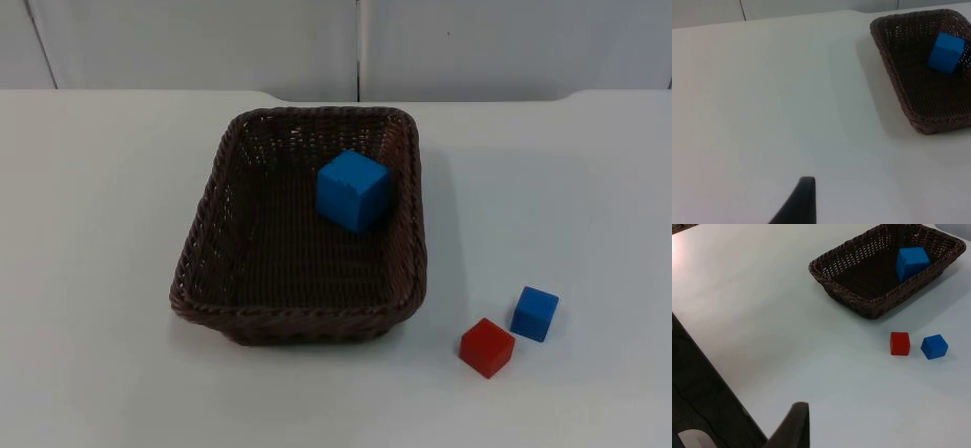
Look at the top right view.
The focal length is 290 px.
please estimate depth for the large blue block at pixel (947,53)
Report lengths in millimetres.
about 526 millimetres
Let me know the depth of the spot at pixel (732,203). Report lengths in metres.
about 0.415 metres
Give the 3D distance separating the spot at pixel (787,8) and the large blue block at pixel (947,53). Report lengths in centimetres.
about 40.0 centimetres
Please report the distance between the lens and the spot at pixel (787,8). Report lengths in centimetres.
about 72.1 centimetres
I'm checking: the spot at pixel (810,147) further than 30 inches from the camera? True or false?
false
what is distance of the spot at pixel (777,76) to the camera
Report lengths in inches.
about 23.2 inches
